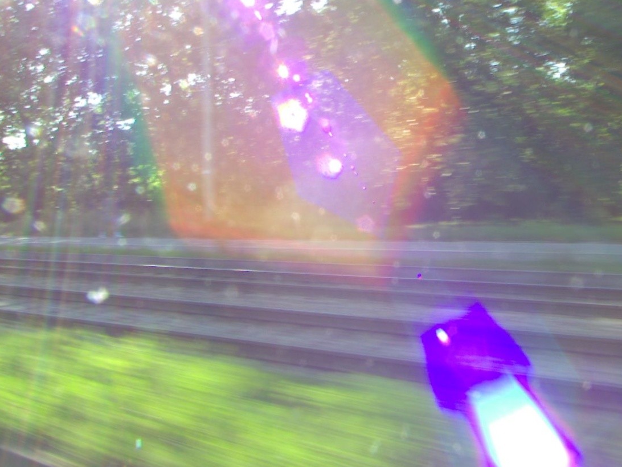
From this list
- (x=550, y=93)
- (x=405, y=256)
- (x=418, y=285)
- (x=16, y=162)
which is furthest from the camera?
(x=16, y=162)

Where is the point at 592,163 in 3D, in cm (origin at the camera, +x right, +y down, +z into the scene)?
(1011, -238, 1897)

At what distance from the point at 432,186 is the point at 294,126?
11.4m

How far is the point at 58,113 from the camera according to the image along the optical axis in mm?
30043

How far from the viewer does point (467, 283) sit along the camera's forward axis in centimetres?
953

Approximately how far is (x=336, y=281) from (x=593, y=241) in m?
7.18

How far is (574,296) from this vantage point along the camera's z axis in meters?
7.82

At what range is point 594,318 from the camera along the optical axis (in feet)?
20.7

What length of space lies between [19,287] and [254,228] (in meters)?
9.36

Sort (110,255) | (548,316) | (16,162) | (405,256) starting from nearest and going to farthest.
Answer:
(548,316)
(405,256)
(110,255)
(16,162)

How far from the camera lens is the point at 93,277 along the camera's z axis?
38.2 feet

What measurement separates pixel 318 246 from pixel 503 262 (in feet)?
21.8

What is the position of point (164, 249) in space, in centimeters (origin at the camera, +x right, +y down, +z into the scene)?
(-411, 42, 1658)

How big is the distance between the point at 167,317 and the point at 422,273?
454cm

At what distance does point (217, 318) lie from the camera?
7653 mm

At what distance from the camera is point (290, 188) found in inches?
1107

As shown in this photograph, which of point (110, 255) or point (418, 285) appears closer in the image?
point (418, 285)

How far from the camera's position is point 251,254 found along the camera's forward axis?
1332 centimetres

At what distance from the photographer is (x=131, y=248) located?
1734 centimetres

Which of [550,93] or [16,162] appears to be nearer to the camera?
[550,93]

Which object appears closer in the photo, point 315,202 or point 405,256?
point 405,256

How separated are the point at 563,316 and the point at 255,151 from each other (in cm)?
3424

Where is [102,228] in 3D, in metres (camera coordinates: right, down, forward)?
(-7.68, -0.19, 22.04)
